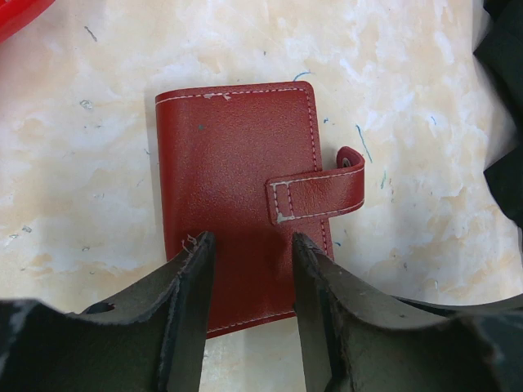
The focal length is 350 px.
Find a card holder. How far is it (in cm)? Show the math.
Pixel: (234, 163)
Endpoints: (256, 84), (273, 320)
Size in the image = sqrt((273 - 256)^2 + (320 - 84)^2) = 237 px
Real size: about 10.3 cm
Distance from the camera = focal length * real size / size in the image = 350 * 10.3 / 237 = 15.2 cm
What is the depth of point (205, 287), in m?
0.12
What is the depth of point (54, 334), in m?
0.04
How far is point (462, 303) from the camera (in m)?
0.24
